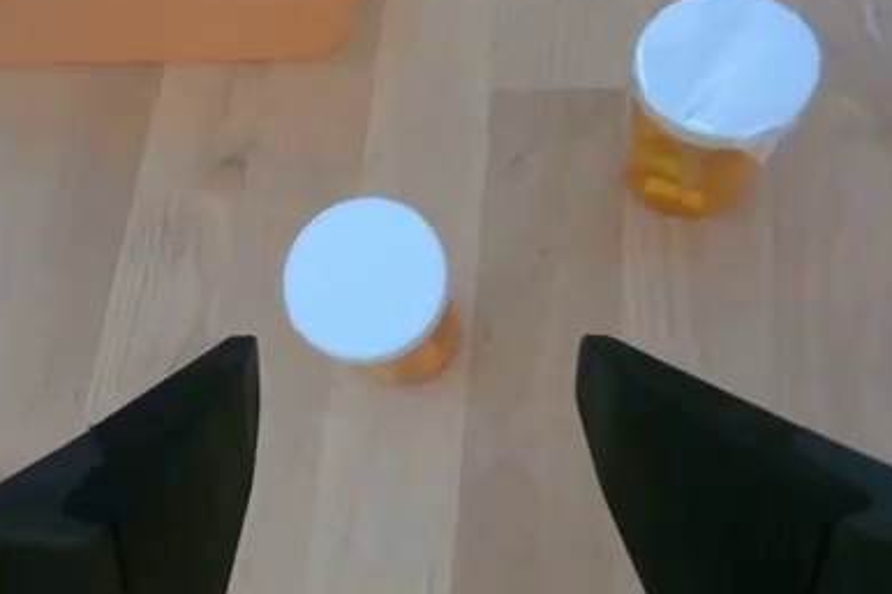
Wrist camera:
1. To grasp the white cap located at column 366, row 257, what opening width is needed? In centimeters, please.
approximately 4.3 cm
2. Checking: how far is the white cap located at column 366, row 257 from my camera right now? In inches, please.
approximately 7.8 in
